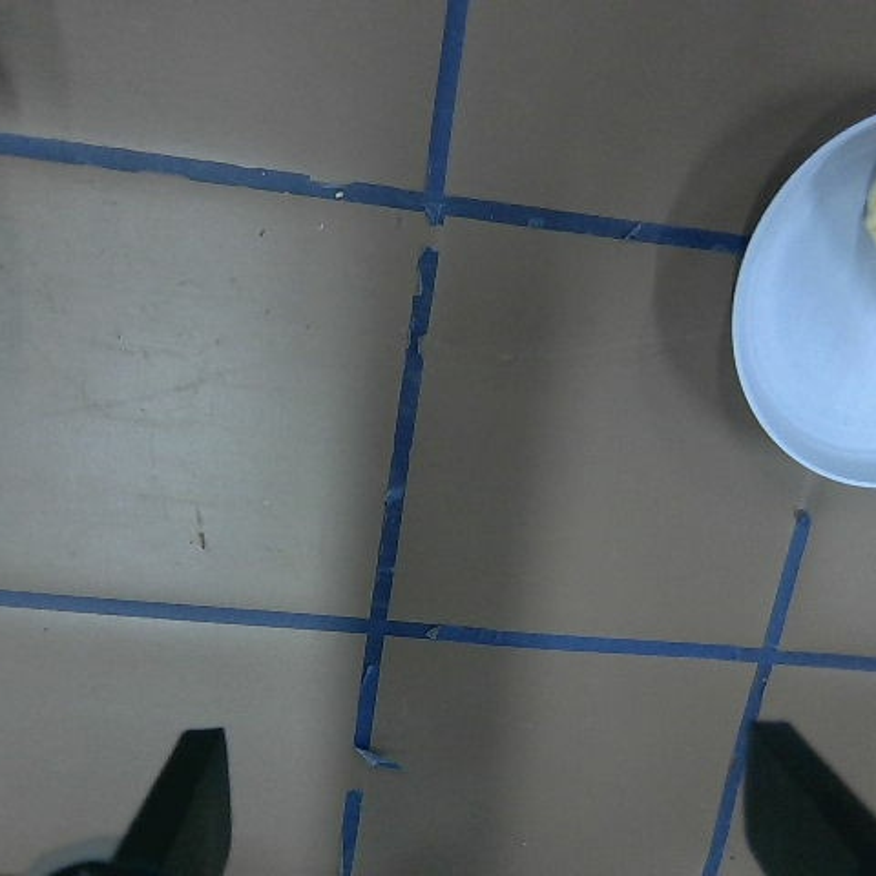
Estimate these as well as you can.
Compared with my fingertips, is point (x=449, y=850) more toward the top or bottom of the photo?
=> bottom
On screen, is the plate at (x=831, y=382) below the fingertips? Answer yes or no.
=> no
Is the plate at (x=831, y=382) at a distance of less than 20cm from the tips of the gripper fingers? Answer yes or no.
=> no
